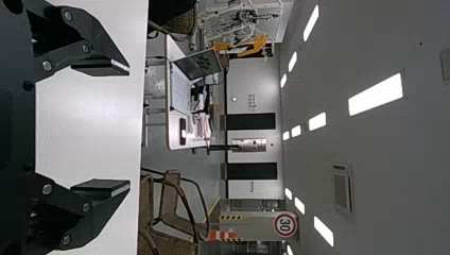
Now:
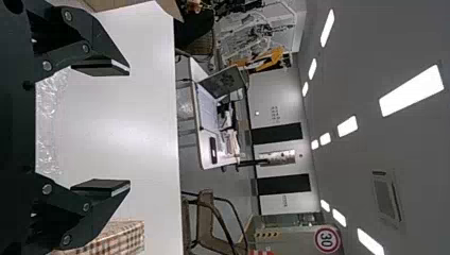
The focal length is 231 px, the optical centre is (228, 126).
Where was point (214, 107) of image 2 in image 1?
[188, 89]
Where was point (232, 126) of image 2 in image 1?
[205, 110]
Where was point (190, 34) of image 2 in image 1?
[170, 9]
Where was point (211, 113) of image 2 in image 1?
[184, 94]
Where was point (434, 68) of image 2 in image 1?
[398, 76]
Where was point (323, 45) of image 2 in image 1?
[305, 39]
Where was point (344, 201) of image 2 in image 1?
[306, 191]
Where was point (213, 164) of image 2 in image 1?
[181, 145]
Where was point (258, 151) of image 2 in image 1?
[231, 136]
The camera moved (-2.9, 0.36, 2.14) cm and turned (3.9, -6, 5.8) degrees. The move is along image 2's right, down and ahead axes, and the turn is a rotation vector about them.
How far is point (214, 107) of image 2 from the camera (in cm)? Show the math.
Match in image 1: (188, 89)
Lens distortion: small
Corrected for the turn = (188, 89) rotated by (-3.9, 6, -5.8) degrees = (210, 108)
Parallax in x = 210 - 214 = -4 px, too small to triangulate
Estimated depth ≈ 150.3 cm
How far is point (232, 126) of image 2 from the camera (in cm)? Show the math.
Match in image 1: (205, 110)
Lens distortion: small
Corrected for the turn = (205, 110) rotated by (-3.9, 6, -5.8) degrees = (229, 127)
Parallax in x = 229 - 232 = -3 px, too small to triangulate
Estimated depth ≈ 158.4 cm
